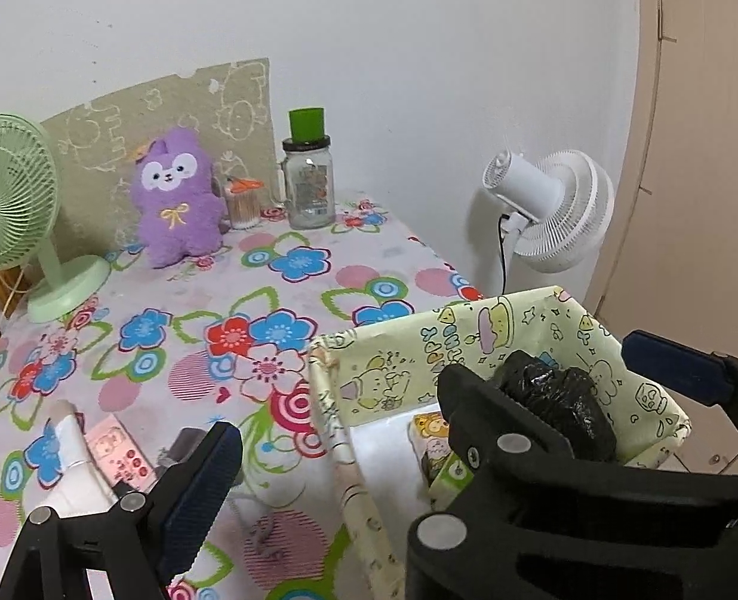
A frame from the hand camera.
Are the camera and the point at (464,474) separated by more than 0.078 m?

yes

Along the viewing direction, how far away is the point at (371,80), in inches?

roughly 23.7 in

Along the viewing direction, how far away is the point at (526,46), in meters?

roughly 0.650 m

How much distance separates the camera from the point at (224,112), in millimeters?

roughly 535 mm

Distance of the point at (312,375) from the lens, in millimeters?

roughly 191 mm

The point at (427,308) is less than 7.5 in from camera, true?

no

